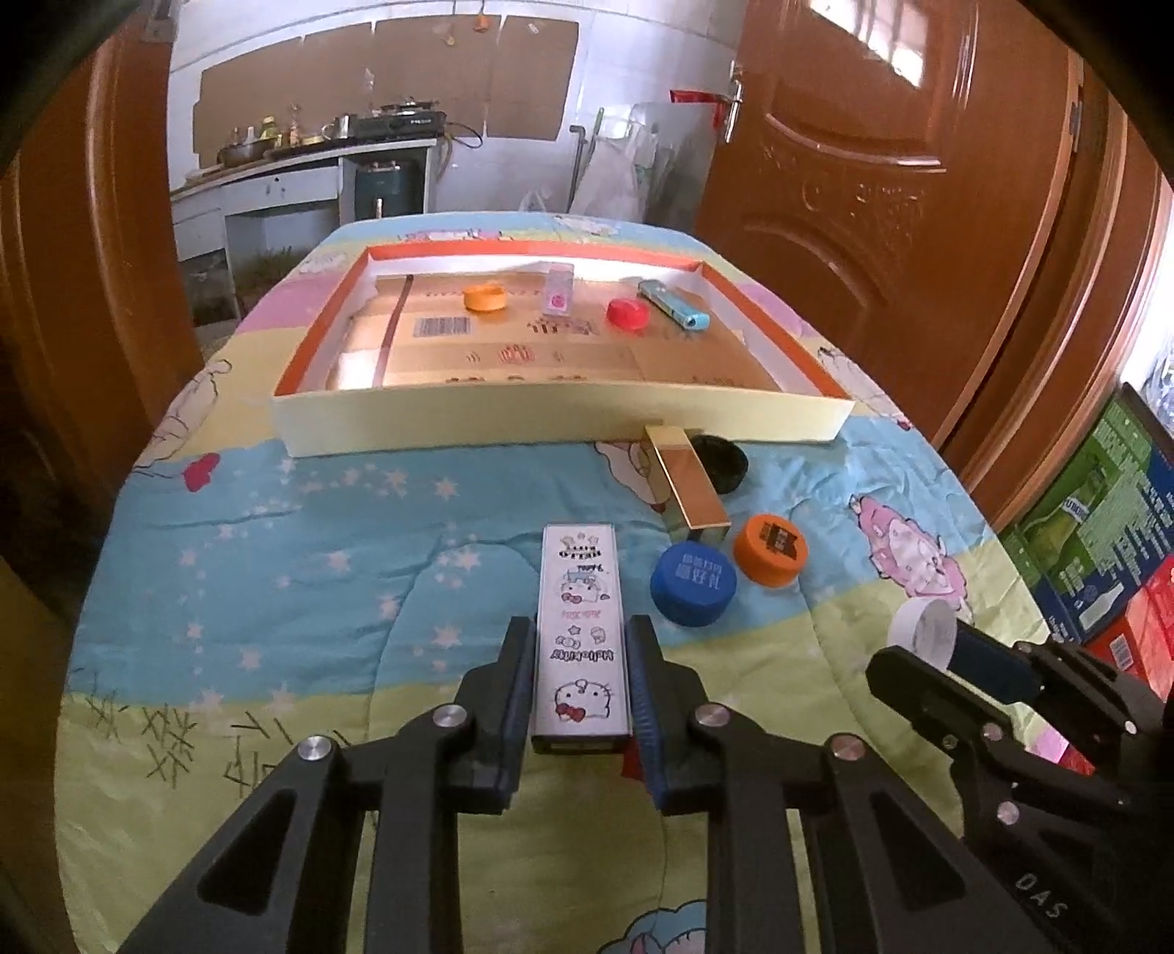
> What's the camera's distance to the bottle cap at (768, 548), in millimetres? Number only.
162
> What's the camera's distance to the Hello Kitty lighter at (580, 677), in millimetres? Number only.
113
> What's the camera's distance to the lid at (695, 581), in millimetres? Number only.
147
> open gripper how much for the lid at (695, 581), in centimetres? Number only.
2.8
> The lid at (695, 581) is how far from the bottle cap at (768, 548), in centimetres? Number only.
3.8
